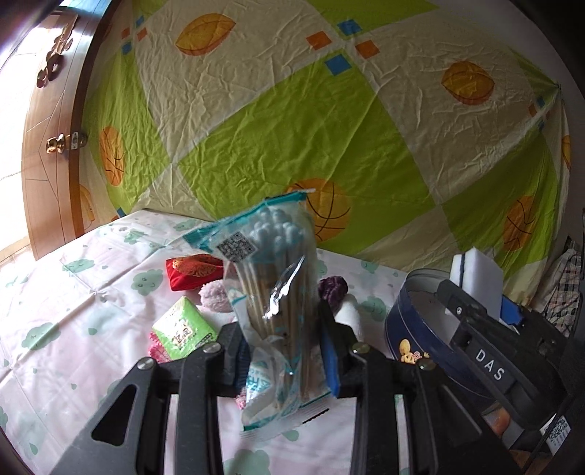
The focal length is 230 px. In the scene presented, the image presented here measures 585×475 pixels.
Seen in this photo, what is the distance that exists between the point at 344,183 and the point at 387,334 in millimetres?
266

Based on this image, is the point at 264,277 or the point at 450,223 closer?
the point at 264,277

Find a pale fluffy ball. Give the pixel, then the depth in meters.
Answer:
(215, 295), 0.216 meters

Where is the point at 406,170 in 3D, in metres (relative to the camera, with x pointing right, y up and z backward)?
(0.222, 0.146, -0.350)

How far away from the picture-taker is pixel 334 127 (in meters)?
0.343

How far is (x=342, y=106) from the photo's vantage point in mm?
323

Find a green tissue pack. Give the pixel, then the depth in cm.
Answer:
(183, 329), 17.4 cm

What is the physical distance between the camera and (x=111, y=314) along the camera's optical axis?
0.202 metres

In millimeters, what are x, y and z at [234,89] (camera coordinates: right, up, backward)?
(-99, 306, -337)

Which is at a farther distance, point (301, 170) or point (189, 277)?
point (301, 170)

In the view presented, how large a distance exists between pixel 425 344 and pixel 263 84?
467mm

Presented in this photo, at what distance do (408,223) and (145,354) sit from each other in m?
0.487

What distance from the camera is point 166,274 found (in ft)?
0.991

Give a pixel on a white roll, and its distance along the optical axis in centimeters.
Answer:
[351, 315], 25.6 centimeters

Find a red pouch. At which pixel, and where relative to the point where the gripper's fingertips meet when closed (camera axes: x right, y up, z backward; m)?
[193,270], offset (-0.123, 0.008, -0.150)

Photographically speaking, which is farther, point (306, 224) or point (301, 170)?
point (301, 170)

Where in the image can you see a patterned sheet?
(293, 127)

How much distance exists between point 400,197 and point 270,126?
27.6 cm

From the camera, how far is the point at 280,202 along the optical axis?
106 millimetres

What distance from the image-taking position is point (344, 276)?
40.4 centimetres

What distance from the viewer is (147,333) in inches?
7.83

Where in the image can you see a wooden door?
(47, 145)

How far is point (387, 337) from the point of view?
26.0cm
